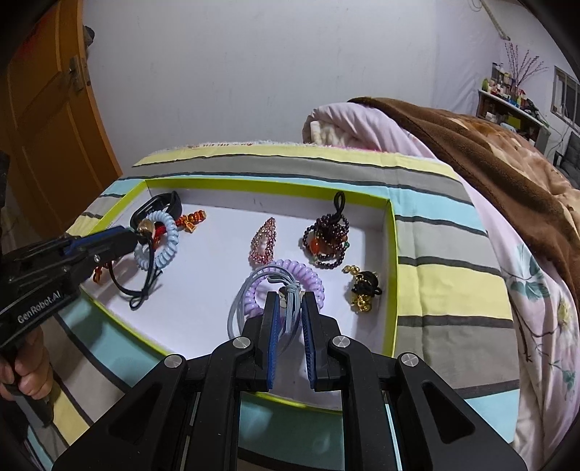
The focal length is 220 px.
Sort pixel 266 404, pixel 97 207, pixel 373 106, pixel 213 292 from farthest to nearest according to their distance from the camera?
pixel 373 106 → pixel 97 207 → pixel 213 292 → pixel 266 404

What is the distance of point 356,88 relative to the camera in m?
1.03

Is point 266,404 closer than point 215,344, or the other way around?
point 266,404

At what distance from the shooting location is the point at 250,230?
0.624 ft

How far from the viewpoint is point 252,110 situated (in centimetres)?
103.0

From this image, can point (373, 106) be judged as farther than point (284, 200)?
Yes

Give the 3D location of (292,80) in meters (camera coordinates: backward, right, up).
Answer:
(-0.948, 0.023, 0.858)

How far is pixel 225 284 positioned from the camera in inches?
6.07

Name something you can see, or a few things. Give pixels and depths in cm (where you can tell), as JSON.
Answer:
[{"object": "brown blanket", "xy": [489, 152]}, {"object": "grey elastic hair tie", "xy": [292, 315]}, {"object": "gold-black charm", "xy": [363, 290], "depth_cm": 13.1}, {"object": "dark bead bracelet", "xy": [326, 236]}, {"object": "purple spiral tie", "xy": [309, 279]}, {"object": "pink rhinestone clip", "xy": [265, 239], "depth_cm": 17.2}]

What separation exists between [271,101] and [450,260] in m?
1.18

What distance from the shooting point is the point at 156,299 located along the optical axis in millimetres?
147

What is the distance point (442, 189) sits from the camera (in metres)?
0.21

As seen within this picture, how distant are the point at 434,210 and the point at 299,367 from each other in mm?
191

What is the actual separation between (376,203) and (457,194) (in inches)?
5.73

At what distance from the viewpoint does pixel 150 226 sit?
15.2 centimetres

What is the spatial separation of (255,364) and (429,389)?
6.0cm

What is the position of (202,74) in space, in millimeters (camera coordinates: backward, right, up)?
(-816, -426, 841)

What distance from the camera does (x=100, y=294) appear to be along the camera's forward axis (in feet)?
0.49
